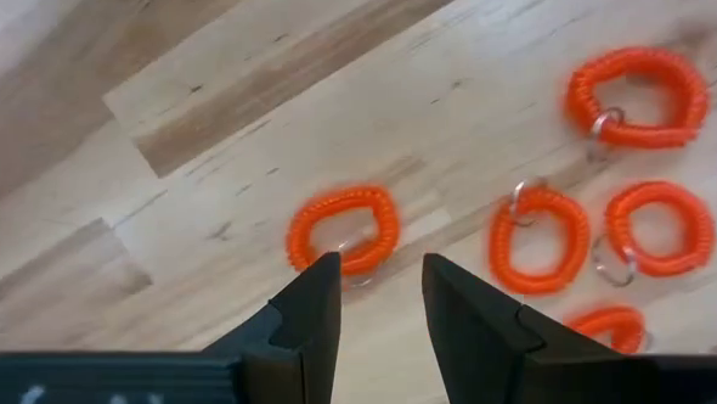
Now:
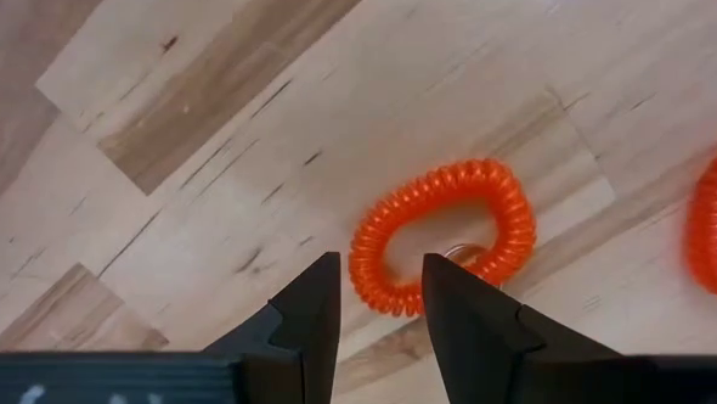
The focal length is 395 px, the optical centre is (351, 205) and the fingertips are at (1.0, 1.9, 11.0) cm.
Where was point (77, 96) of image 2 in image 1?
[127, 109]
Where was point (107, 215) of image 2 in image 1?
[129, 188]
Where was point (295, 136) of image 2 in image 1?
[264, 156]
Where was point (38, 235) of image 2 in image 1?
[74, 195]
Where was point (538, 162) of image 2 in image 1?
[407, 193]
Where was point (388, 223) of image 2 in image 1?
[313, 218]
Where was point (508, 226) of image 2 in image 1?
[383, 230]
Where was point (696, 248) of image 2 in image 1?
[492, 260]
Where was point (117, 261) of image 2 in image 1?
[129, 219]
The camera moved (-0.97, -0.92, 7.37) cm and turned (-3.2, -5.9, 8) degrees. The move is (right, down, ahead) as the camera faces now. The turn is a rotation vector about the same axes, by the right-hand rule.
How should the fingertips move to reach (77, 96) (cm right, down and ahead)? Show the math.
Match in image 1: (127, 109)
Lens distortion: small
Without the rotation = (127, 109) rotated by (3.2, 5.9, -8) degrees = (163, 119)
Shift in x = 163 - 77 = 86 px
Pixels from centre = 163 - 351 = -188 px
Depth = (focal length * move right - pixels from centre * move ahead) / shift = (395 * (-0.97) - (-188) * 7.37) / 86 = (-383.15 - (-1385.56)) / 86 = 1002.41 / 86 = 11.7 cm
Right of the camera = (x - centre x) * depth / focal length = (77 - 351) * 11.7 / 395 = -8.1 cm
Down from the camera = (y - centre y) * depth / focal length = (96 - 205) * 11.7 / 395 = -3.2 cm
From the fingertips = (right, down, depth) - fingertips = (-8.1, -3.2, 11.7) - (1.0, 1.9, 11.0) = (-9.1, -5.1, 0.7) cm
Between the fingers? no
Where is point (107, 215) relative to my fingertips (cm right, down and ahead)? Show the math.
Match in image 1: (129, 188)
Lens distortion: small
Without the rotation = (129, 188) rotated by (3.2, 5.9, -8) degrees = (178, 194)
Shift in x = 178 - 107 = 71 px
Pixels from centre = 178 - 351 = -173 px
Depth = (focal length * move right - pixels from centre * move ahead) / shift = (395 * (-0.97) - (-173) * 7.37) / 71 = (-383.15 - (-1275.01)) / 71 = 891.86 / 71 = 12.6 cm
Right of the camera = (x - centre x) * depth / focal length = (107 - 351) * 12.6 / 395 = -7.8 cm
Down from the camera = (y - centre y) * depth / focal length = (215 - 205) * 12.6 / 395 = 0.3 cm
From the fingertips = (right, down, depth) - fingertips = (-7.8, 0.3, 12.6) - (1.0, 1.9, 11.0) = (-8.8, -1.6, 1.6) cm
Between the fingers? no
